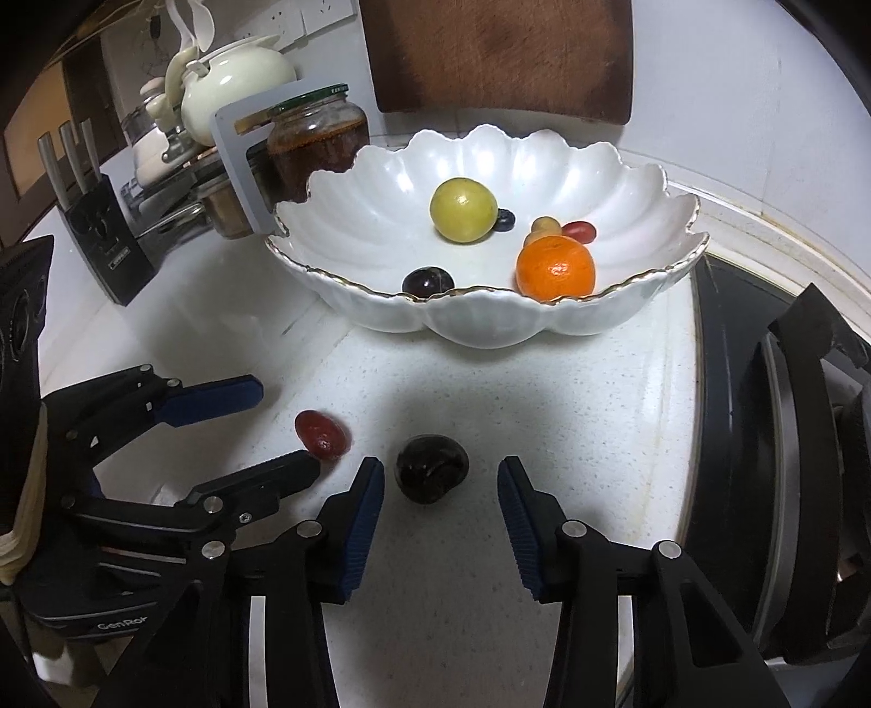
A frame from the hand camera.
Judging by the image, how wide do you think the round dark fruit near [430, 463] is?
29mm.

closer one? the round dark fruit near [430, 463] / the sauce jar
The round dark fruit.

